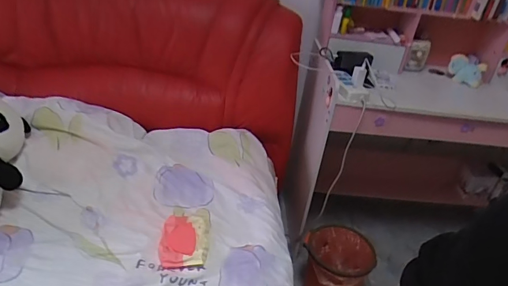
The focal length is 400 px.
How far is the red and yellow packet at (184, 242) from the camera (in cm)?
105.3
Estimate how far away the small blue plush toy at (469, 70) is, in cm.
155.0
